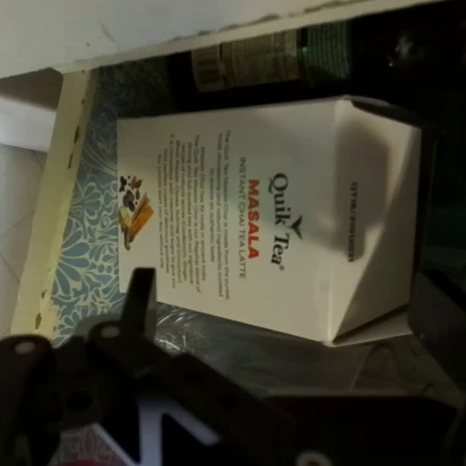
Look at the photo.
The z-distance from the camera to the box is 8 inches.
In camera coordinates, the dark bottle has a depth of 9 inches.
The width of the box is 4 inches.
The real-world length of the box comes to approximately 6 inches.
